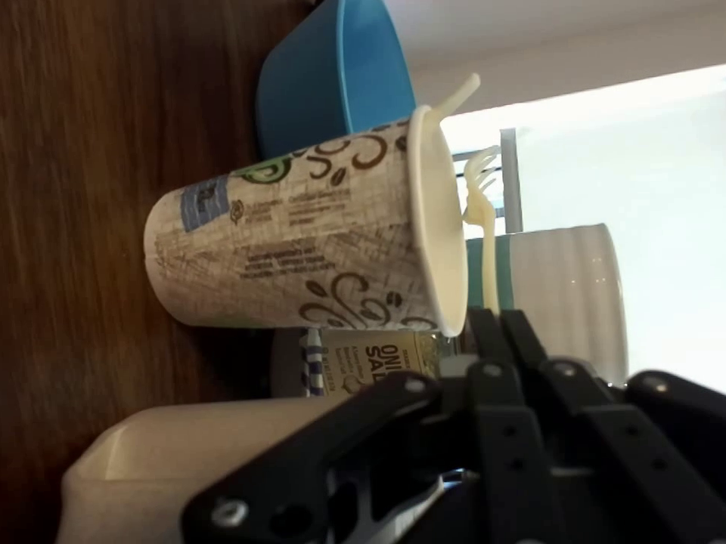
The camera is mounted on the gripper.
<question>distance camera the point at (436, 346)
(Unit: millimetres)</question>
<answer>316 millimetres</answer>
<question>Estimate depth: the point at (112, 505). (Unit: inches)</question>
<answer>5.6 inches</answer>
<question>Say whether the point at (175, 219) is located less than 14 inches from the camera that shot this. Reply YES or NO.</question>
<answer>YES</answer>
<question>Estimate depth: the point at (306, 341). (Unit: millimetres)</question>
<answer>270 millimetres</answer>
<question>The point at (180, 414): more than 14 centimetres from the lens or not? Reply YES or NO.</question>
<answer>YES</answer>
